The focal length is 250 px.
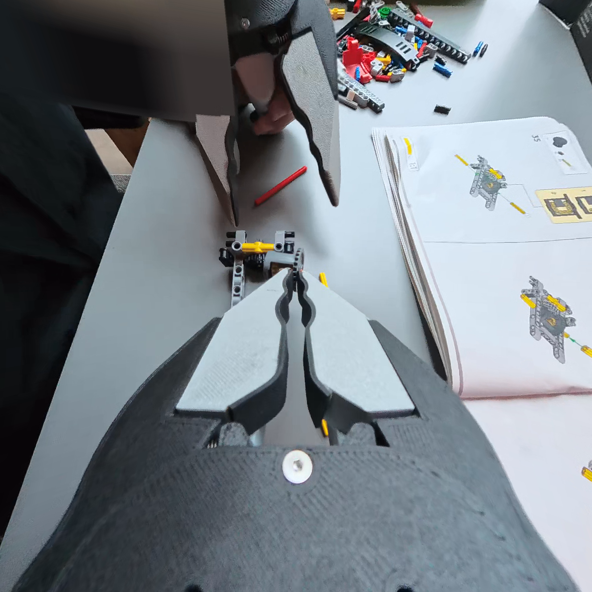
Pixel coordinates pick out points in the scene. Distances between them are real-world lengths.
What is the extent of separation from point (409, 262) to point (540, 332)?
10.0cm

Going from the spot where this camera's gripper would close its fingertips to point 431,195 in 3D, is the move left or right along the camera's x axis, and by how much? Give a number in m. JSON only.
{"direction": "right", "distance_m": 0.124}

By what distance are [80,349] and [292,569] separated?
222 mm

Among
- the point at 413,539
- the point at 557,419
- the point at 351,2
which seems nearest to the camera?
the point at 413,539

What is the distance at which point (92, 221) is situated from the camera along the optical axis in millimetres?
241

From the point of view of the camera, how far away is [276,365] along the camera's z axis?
0.077 metres

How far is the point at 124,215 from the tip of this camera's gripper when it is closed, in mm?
187

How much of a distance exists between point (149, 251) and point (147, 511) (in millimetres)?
217

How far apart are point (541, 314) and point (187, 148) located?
348mm

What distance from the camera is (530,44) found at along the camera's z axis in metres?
0.311

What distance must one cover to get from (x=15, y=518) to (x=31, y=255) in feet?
0.568

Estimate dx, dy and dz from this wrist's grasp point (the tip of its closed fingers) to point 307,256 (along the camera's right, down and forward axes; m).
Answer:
(0.010, -0.020, 0.061)

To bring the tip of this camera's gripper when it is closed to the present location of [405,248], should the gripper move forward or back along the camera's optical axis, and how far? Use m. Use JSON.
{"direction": "forward", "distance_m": 0.060}

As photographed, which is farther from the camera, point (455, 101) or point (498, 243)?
point (455, 101)

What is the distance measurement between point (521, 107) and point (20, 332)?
518 millimetres

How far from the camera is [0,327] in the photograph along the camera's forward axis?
177 mm

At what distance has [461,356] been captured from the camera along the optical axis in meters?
0.164

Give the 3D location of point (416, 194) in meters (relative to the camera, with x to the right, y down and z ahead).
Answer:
(0.110, -0.093, 0.227)

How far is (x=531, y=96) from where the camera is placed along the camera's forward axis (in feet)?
0.910

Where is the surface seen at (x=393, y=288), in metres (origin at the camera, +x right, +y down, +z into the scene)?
(0.079, -0.006, 0.202)

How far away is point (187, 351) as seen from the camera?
8.1 centimetres

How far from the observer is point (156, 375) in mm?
73

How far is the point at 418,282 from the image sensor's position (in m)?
0.197

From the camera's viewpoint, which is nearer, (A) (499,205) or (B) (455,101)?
(A) (499,205)

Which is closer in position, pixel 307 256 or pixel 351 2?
pixel 307 256

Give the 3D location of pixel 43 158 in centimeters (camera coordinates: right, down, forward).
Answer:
(-19.7, -10.7, 19.3)

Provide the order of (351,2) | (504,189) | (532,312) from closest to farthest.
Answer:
1. (532,312)
2. (504,189)
3. (351,2)
